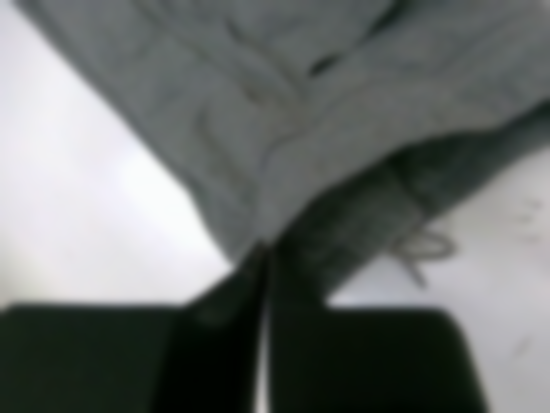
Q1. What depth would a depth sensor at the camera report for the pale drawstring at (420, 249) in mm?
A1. Roughly 235 mm

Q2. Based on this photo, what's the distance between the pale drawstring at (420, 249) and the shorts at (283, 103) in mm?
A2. Roughly 138 mm

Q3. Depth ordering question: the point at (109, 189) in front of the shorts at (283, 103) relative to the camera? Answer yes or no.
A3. No

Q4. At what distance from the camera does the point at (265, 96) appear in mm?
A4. Roughly 229 mm

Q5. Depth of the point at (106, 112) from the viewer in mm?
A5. Roughly 285 mm

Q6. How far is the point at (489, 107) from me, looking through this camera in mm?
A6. Roughly 186 mm

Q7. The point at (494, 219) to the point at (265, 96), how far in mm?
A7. Roughly 173 mm

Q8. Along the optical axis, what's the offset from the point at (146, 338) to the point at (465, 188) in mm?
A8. Roughly 181 mm

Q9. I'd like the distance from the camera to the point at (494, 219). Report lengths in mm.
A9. Roughly 221 mm

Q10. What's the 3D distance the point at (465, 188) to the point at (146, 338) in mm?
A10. Roughly 224 mm

